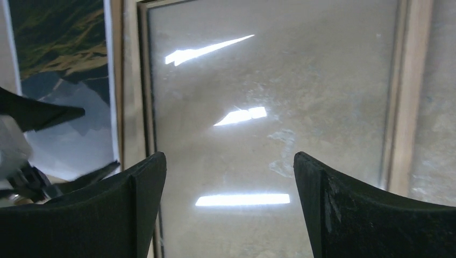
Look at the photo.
pointing line of jaws within 1.1 inches of the pane at (271, 77)
(yes/no) Answer: No.
Measured only along the gripper's pointing direction, how far away from the fingertips is the pane at (271, 77), in inches? Answer: Roughly 5.3 inches.
